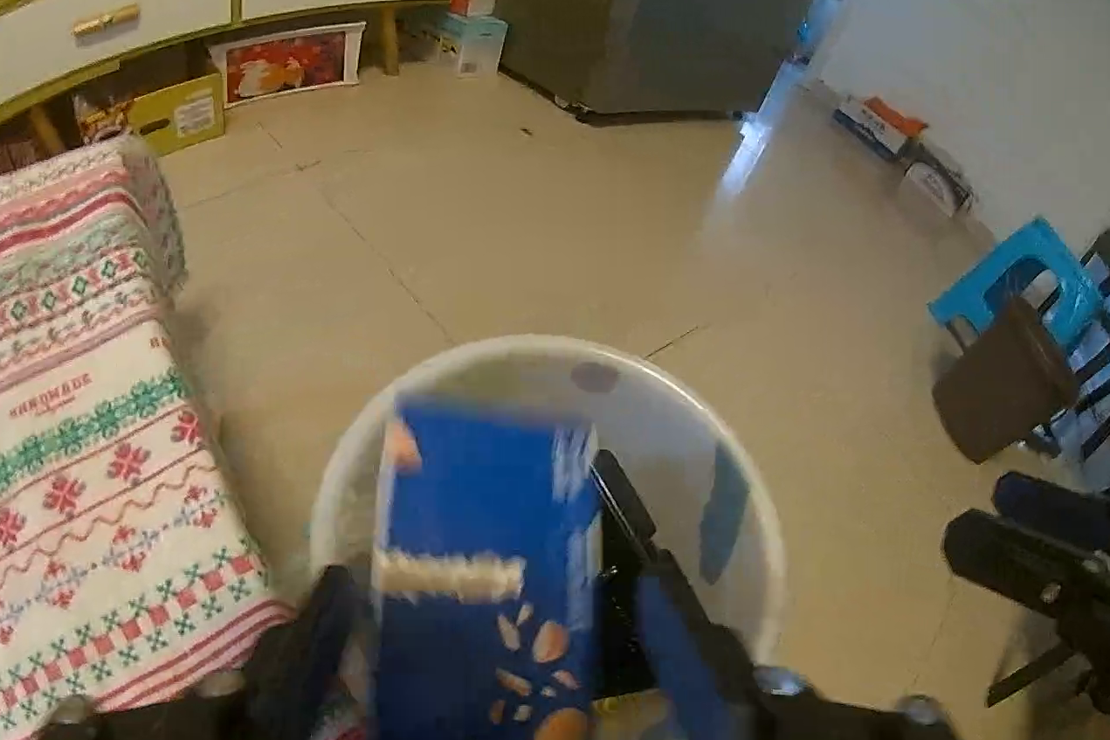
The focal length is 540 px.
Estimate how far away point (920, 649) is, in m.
0.54
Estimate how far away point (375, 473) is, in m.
0.21
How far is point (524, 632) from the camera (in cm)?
11.3
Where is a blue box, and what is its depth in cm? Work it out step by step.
Location: (487, 536)
Opposite edges: (372, 575), (594, 581)
Apparent size = √((594 − 372)² + (581 − 575)²) = 222 px
Actual size ≈ 4.9 cm
Depth = focal length × actual size ÷ apparent size = 540 × 4.9 ÷ 222 = 11.9 cm
